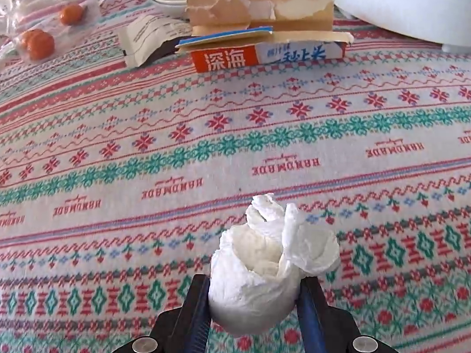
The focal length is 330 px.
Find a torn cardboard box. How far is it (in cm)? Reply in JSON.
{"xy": [275, 14], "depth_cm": 23.1}
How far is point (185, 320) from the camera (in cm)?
7.5
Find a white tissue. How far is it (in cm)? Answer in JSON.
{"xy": [260, 264], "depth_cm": 9.2}
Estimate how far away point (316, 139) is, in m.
0.207
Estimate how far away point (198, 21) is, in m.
0.236
